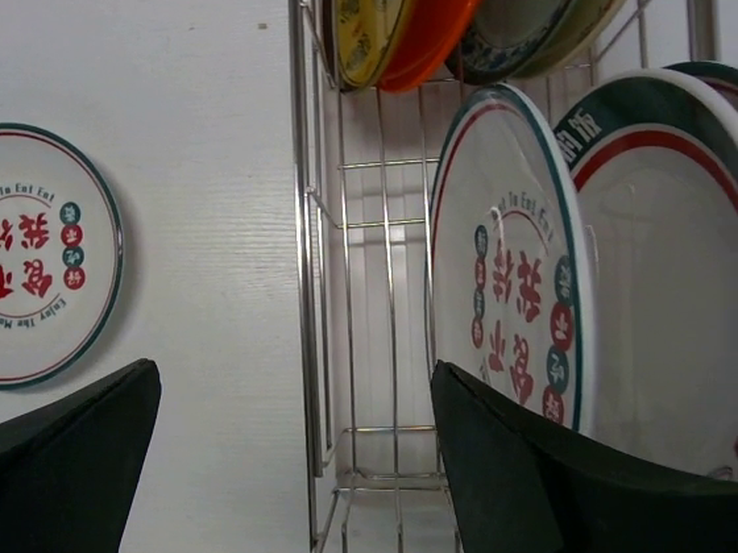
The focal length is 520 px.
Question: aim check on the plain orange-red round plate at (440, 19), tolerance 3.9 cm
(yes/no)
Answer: No

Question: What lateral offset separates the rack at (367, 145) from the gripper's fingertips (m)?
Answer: 0.040 m right

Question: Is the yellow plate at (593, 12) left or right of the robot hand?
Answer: Right

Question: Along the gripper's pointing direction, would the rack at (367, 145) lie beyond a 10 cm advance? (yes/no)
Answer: Yes

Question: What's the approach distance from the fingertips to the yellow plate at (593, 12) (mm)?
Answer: ~175 mm

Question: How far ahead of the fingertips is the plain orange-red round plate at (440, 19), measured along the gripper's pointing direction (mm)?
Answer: ~184 mm

